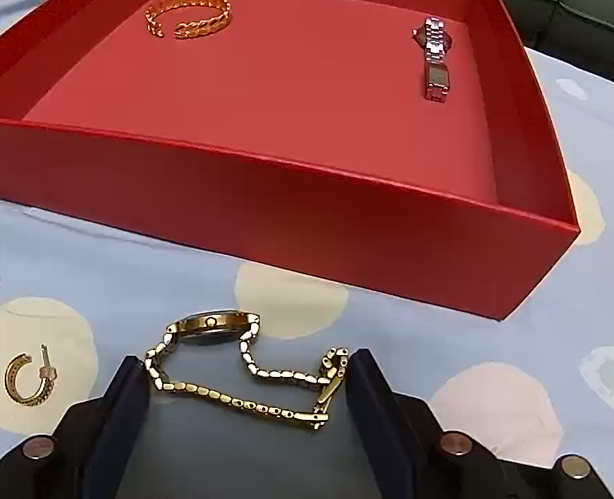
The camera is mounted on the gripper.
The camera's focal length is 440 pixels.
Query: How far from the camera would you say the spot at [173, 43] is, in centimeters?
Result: 23.0 cm
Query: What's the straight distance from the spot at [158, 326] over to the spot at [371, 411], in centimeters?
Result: 7.1 cm
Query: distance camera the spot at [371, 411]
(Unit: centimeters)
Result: 9.7 cm
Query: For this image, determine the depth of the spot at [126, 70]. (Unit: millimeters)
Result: 213 mm
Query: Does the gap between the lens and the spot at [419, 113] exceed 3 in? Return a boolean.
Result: true
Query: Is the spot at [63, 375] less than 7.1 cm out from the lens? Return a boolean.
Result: false
